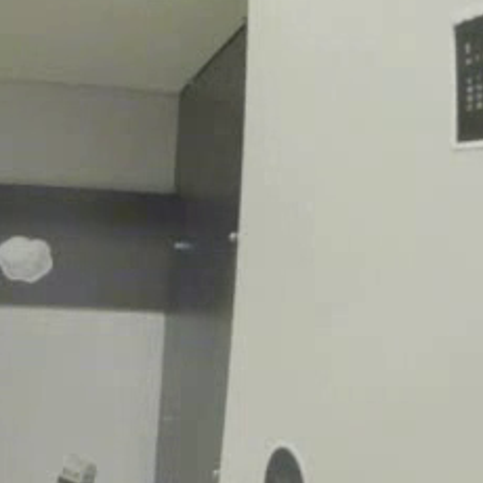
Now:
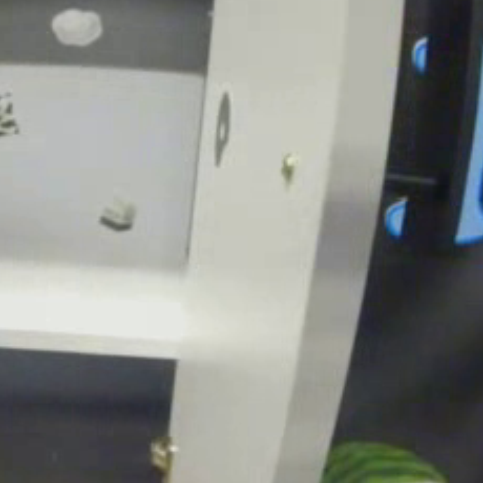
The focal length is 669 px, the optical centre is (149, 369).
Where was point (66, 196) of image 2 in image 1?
[17, 457]
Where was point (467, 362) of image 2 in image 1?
out of view
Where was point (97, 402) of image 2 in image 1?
out of view
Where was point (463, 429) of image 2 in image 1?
out of view
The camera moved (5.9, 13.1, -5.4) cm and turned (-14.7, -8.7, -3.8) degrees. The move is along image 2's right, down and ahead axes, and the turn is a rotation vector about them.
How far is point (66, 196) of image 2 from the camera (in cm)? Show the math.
In image 1: (17, 457)
Lens distortion: too large to triangulate
Depth ≈ 66.4 cm
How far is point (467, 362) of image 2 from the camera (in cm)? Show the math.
In image 1: out of view, so can't triangulate
Depth ≈ 85.3 cm
